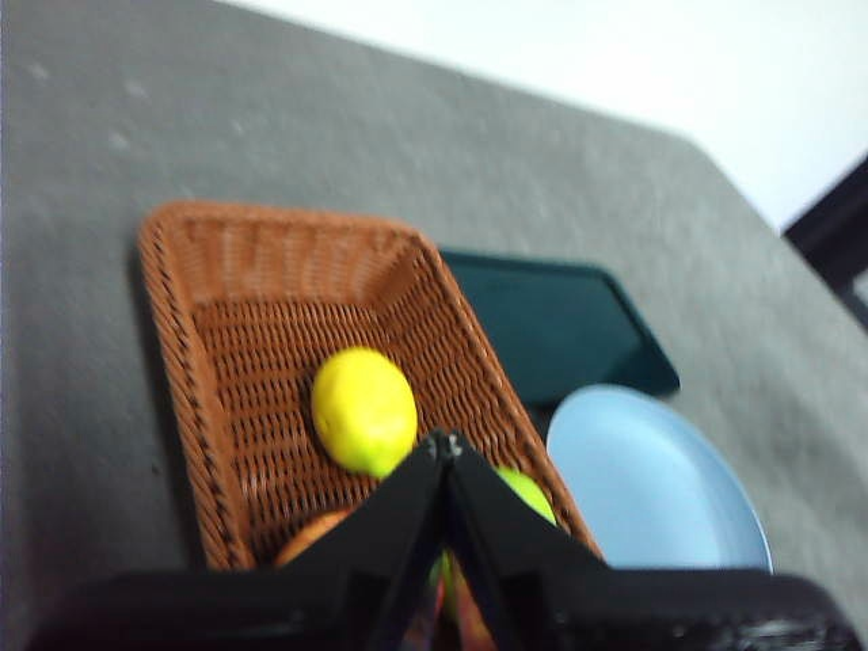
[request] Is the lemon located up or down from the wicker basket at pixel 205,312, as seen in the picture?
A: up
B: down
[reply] B
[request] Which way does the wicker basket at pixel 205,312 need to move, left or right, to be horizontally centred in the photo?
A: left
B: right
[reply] B
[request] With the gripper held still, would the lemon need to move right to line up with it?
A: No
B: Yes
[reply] B
